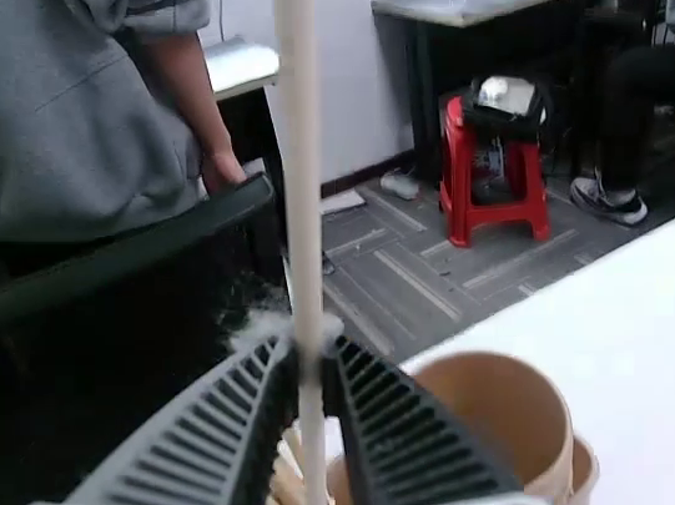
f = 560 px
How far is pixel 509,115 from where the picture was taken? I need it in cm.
Approximately 173.9 cm
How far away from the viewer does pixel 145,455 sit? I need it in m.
Approximately 0.088 m
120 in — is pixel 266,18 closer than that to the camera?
Yes
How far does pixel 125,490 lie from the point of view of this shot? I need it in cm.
Approximately 8.2 cm
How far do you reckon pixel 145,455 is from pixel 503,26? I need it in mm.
Approximately 2331 mm
